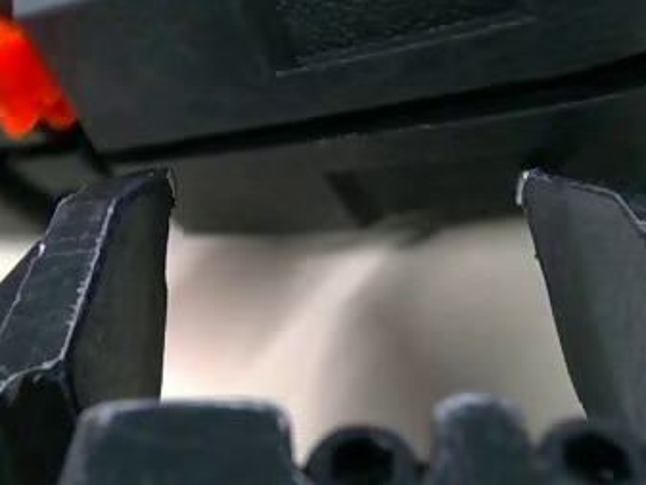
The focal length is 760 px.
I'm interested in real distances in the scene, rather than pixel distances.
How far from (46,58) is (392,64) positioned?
53 mm

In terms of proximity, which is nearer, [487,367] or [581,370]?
[581,370]

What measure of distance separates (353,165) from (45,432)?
0.212 feet

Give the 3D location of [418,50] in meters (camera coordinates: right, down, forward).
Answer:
(0.012, -0.023, 0.090)

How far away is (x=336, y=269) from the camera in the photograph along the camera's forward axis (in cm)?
13.5

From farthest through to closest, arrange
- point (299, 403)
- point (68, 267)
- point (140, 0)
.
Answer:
point (299, 403)
point (140, 0)
point (68, 267)

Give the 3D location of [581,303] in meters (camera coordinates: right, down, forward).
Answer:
(0.029, 0.007, 0.087)

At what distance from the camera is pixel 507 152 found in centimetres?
10.3

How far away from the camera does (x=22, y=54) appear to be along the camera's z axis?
0.365 feet

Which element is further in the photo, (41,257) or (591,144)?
(591,144)

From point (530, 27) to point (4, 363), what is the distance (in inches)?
2.52

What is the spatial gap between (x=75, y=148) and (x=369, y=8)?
68 millimetres

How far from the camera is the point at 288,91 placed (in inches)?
3.98

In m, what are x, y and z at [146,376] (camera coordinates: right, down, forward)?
(-0.019, 0.014, 0.082)

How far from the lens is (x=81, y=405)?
63mm

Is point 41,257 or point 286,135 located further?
point 286,135

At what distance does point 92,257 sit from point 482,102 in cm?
5.4

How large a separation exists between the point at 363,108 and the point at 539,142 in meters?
0.024

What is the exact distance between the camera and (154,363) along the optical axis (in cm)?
8.7

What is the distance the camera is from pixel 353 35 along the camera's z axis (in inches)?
3.59

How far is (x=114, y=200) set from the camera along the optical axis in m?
0.082

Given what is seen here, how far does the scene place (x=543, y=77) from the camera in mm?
90

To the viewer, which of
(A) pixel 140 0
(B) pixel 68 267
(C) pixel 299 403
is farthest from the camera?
(C) pixel 299 403
